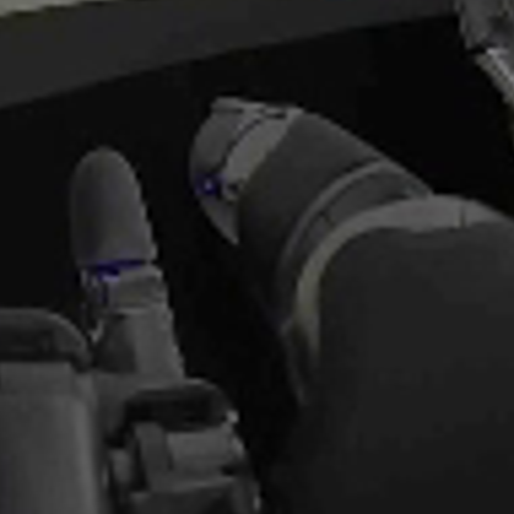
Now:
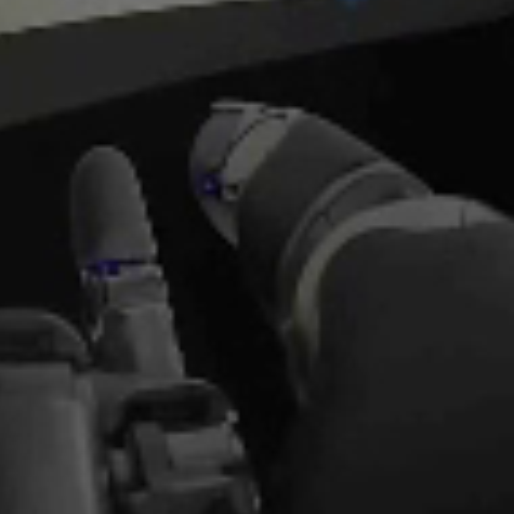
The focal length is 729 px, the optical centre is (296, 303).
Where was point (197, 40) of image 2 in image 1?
[181, 26]
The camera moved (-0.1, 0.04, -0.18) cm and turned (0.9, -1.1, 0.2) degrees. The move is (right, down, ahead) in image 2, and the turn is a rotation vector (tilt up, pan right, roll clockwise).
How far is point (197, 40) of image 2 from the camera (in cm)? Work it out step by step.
Same point in image 1: (181, 26)
Lens distortion: too large to triangulate
Estimated depth ≈ 37.8 cm
